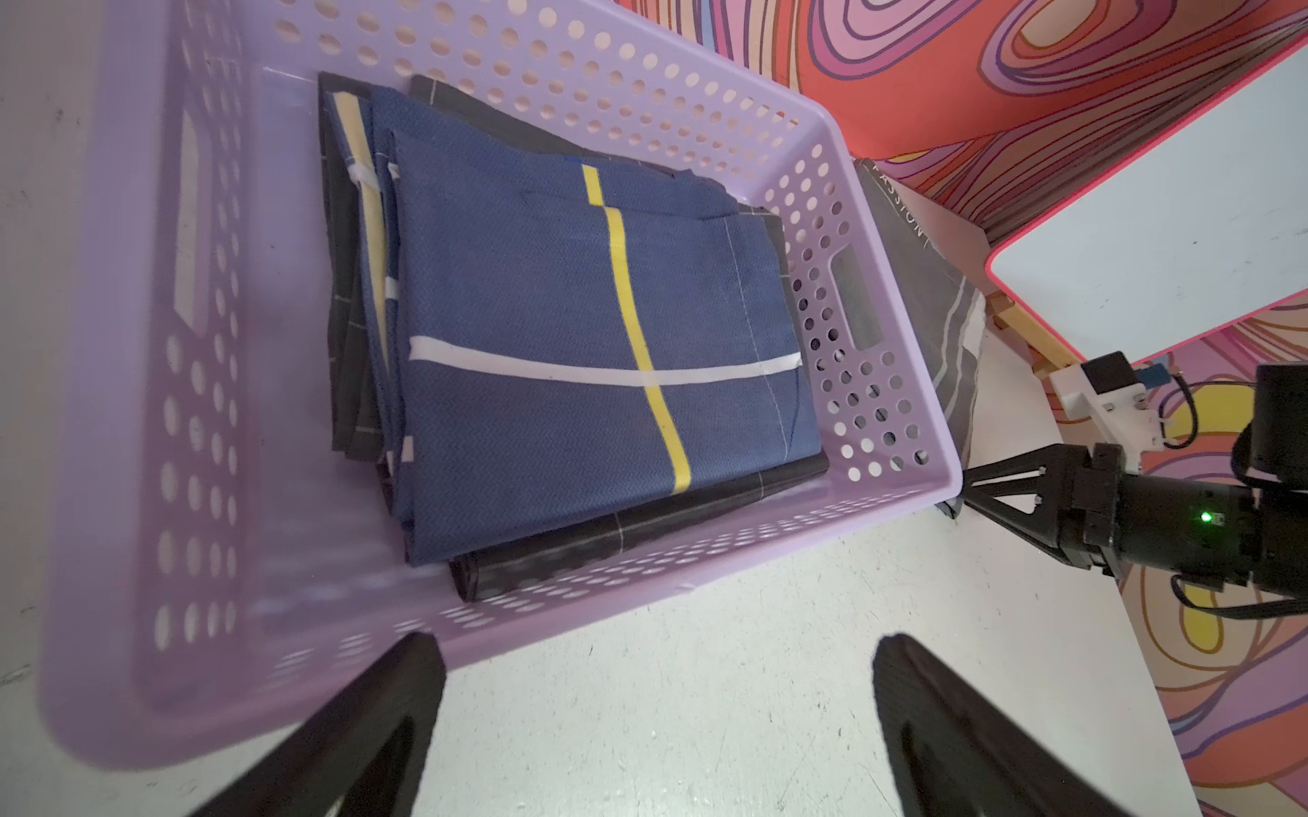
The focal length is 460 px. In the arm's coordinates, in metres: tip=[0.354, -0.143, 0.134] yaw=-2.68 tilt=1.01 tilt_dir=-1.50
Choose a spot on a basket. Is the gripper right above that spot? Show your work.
Basket: at (234, 585)
Going straight down, the gripper lands at: (504, 643)
Gap right in the picture: about -0.089 m
Gap up in the picture: about 0.016 m
Picture right, in the arm's axes = (cos(yaw), sin(yaw)) = (cos(-2.68), sin(-2.68)) = (-0.895, -0.445)
Picture up, in the arm's axes = (-sin(yaw), cos(yaw)) = (0.445, -0.895)
Move = gap right * picture right + gap up * picture up = -0.089 * (-0.895, -0.445) + 0.016 * (0.445, -0.895) = (0.087, 0.025) m
Target = tip + move = (0.354, -0.143) + (0.087, 0.025) = (0.441, -0.118) m
Distance to move = sqrt(0.087^2 + 0.025^2) = 0.091 m
Lined up (within 0.02 m)? 0.091 >= 0.02, so no
